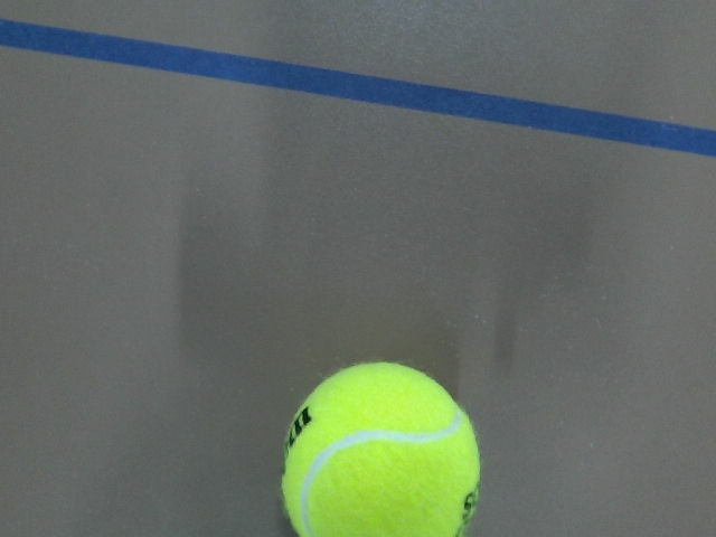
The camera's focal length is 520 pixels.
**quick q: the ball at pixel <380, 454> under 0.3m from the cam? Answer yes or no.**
yes

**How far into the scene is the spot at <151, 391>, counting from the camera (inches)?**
The range from the camera to the spot at <151, 391> is 8.5in.

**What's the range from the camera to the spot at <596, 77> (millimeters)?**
Relative to the camera, the spot at <596, 77> sits at a depth of 207mm.

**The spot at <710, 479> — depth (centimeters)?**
The depth of the spot at <710, 479> is 22.1cm.

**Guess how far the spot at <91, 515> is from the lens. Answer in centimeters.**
The spot at <91, 515> lies at roughly 22.0cm from the camera.

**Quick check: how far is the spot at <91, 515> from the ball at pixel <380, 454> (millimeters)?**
A straight line from the spot at <91, 515> to the ball at pixel <380, 454> would be 147mm long.

